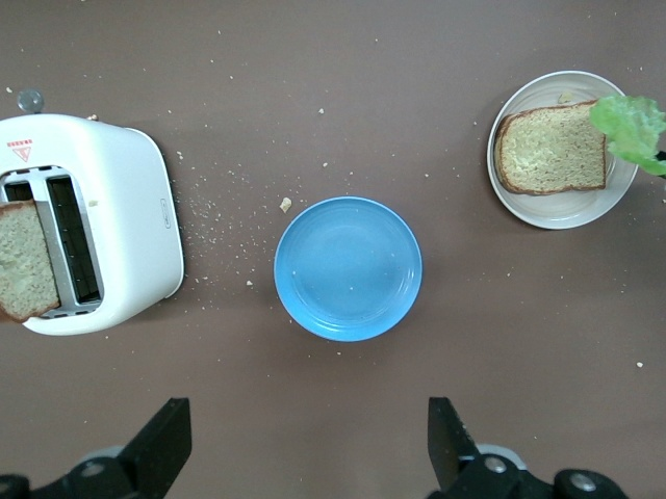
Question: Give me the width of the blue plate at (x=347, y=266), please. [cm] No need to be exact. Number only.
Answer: 20

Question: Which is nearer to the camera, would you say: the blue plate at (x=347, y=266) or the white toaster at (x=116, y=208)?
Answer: white toaster

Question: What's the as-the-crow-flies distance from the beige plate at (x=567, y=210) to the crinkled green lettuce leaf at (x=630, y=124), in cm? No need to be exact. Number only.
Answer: 14

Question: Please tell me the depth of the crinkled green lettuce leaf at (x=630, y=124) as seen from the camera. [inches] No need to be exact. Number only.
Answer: 17

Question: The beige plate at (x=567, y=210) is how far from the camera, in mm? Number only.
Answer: 535

